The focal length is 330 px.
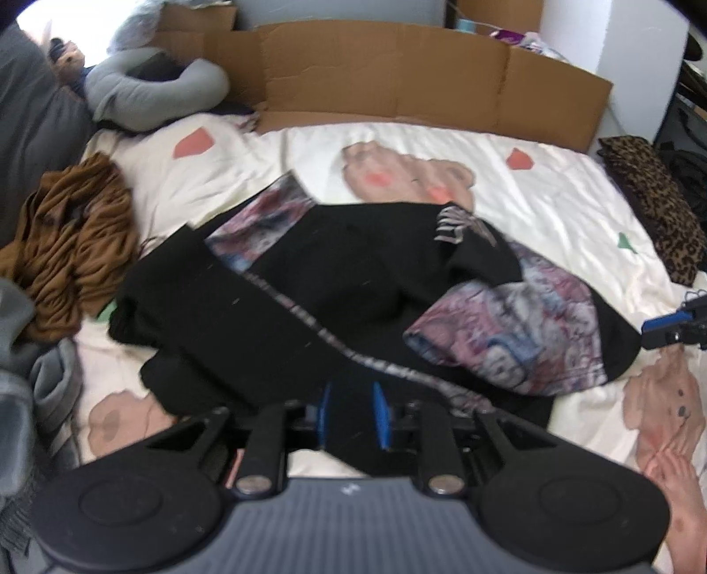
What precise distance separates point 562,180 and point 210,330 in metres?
0.589

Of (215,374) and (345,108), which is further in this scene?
(345,108)

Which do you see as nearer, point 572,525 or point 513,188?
point 572,525

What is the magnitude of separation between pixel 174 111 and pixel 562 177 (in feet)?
2.285

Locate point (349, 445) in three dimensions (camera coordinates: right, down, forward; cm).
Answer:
(-0.1, 8.9, 20.1)

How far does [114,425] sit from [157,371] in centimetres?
9.5

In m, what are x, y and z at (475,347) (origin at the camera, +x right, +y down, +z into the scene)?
(0.087, 0.026, 0.214)

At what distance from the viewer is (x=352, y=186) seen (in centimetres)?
41.2

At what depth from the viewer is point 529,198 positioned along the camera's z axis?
1.368 feet

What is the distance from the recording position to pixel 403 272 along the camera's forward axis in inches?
10.98

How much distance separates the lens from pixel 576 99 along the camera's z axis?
0.426 m

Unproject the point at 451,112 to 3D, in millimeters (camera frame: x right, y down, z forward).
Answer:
(209, -411, 563)

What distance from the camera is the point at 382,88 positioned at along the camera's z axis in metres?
0.558

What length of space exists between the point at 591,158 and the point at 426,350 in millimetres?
651

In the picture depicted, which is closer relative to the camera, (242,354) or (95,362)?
(242,354)

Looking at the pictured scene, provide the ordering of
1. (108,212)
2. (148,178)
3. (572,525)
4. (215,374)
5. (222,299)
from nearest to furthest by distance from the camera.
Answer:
(572,525), (215,374), (222,299), (108,212), (148,178)

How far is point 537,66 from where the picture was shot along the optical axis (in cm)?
40.6

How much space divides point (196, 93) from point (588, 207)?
27.85 inches

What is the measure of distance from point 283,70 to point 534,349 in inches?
27.76

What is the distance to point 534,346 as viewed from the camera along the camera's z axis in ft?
0.692

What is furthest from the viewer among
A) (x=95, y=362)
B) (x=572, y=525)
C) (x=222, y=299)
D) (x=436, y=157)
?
(x=436, y=157)

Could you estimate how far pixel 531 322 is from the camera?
21.9 centimetres

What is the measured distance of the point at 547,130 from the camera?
516 mm
